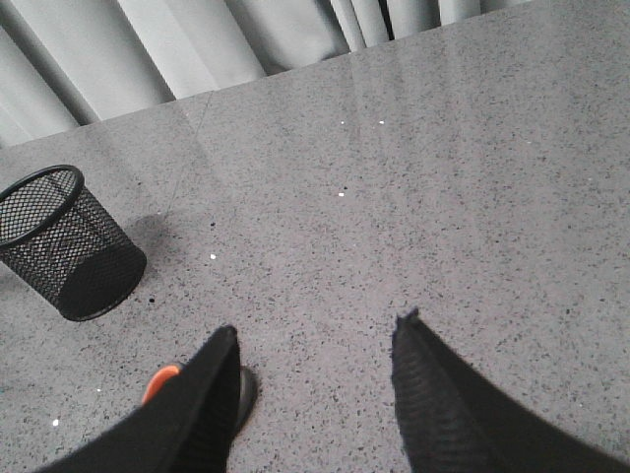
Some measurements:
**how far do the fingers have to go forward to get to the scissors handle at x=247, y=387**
Roughly 14.8 cm

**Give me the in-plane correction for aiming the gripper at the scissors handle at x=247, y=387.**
Left: 4.3 cm / down: 12.8 cm

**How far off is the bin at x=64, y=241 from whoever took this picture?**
Roughly 35.2 cm

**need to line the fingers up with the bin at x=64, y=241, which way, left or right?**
Left

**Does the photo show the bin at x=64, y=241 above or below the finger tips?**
Above

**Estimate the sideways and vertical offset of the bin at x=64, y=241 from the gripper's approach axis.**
Left: 18.1 cm / down: 6.3 cm

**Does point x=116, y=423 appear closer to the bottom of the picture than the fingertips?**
Yes

